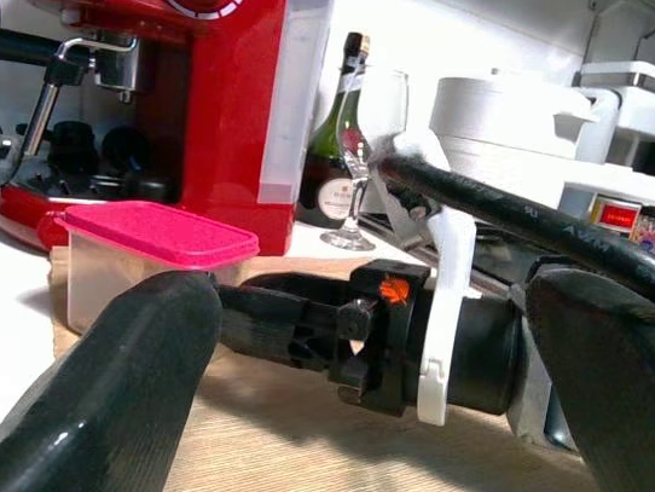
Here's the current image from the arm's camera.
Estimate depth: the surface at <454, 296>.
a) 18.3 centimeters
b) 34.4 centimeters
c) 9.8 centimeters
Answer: a
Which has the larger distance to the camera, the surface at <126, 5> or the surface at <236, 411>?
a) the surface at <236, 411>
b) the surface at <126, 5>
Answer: b
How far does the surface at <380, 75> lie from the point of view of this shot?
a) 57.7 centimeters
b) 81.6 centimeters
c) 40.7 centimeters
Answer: a
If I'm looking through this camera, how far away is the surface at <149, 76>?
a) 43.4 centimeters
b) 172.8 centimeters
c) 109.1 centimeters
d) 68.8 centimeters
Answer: a
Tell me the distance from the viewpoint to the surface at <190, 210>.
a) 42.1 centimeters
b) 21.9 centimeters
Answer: a
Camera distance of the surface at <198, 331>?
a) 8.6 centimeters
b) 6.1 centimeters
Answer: a
